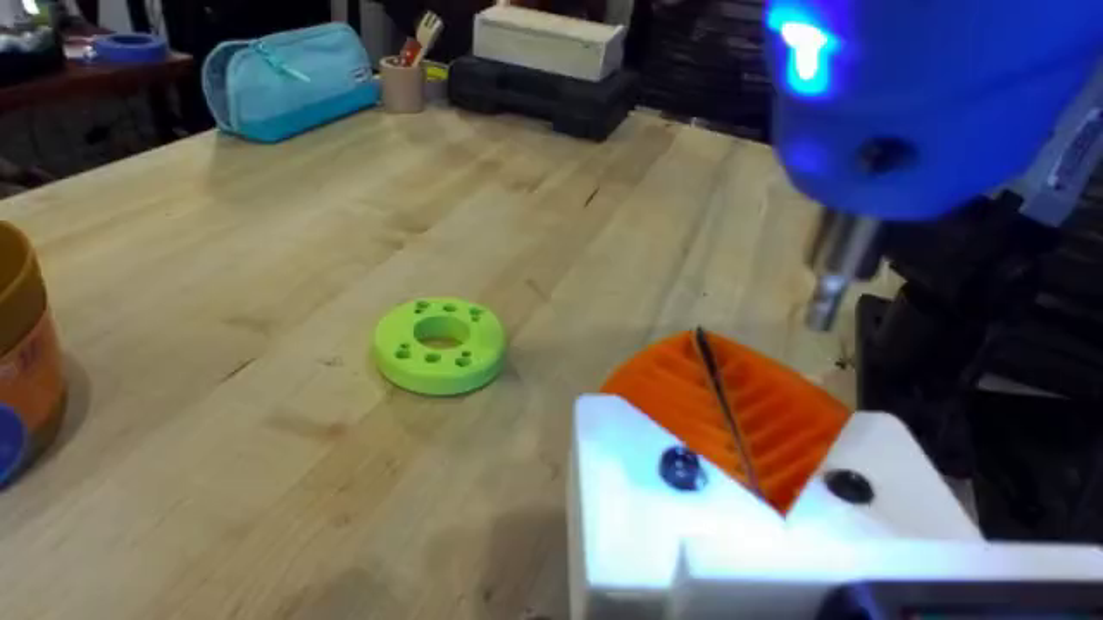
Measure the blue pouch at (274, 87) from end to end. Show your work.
True span ≈ 20.3 cm
Endpoints: (207, 99), (370, 70)
Span in pixels = sqrt((370 - 207)^2 + (99 - 70)^2) = 166 px
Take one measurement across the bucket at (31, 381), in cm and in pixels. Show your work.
True span ≈ 11.0 cm
Endpoints: (32, 252), (32, 462)
Span in pixels = 462 - 252 = 210 px
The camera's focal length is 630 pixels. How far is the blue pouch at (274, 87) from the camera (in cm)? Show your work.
Depth = focal length * true span / span in pixels = 630 * 20.3 / 166 = 77.0 cm
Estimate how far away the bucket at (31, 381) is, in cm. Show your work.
Depth = focal length * true span / span in pixels = 630 * 11.0 / 210 = 33.0 cm
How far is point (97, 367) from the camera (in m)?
0.39
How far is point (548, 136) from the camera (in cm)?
82.9
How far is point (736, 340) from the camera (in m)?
0.50
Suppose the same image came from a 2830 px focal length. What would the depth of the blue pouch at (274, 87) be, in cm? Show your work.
Depth = focal length * true span / span in pixels = 2830 * 20.3 / 166 = 346.1 cm
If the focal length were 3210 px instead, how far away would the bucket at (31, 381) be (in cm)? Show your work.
Depth = focal length * true span / span in pixels = 3210 * 11.0 / 210 = 168.1 cm
